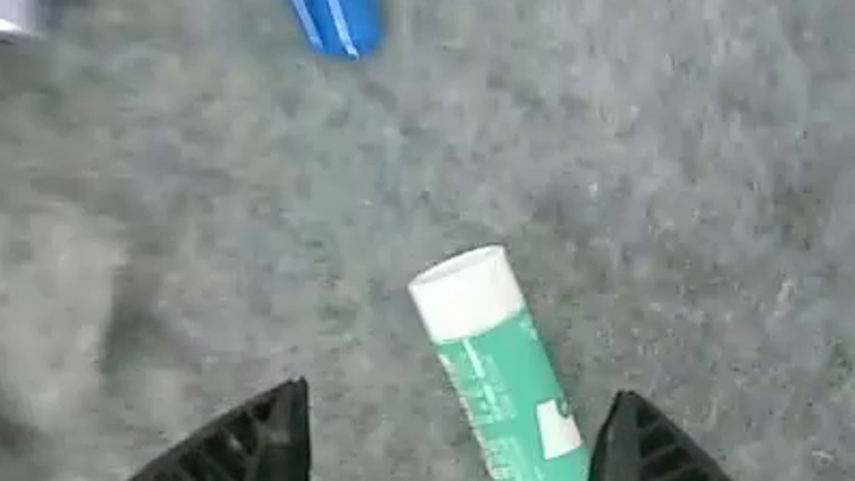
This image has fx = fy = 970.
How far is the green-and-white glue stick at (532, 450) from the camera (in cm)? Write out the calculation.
Real size ≈ 1.9 cm
Edges: (488, 470), (579, 430)
Size in pixels = √((579 - 488)² + (470 - 430)²) = 99 px
Depth = focal length × real size / size in pixels = 970 × 1.9 / 99 = 18.6 cm
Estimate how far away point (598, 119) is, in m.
0.197
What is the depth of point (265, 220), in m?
0.189
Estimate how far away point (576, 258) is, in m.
0.199
